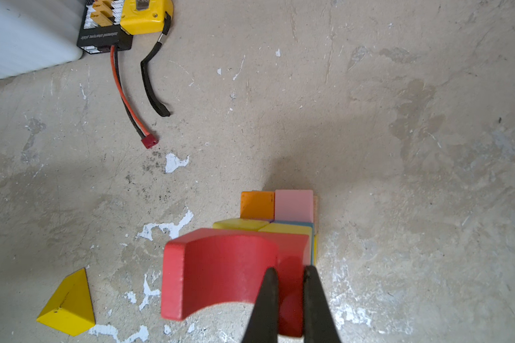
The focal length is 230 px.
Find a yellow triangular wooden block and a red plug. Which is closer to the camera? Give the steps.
Yellow triangular wooden block: at (66, 313), depth: about 22.0 cm
Red plug: at (148, 140), depth: about 25.5 cm
Compare the depths: 22.0 < 25.5
Closer to the camera: yellow triangular wooden block
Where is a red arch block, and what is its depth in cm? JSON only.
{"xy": [217, 262], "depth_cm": 10.6}
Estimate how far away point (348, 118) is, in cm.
22.3
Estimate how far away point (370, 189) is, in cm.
20.8
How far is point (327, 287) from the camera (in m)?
0.201
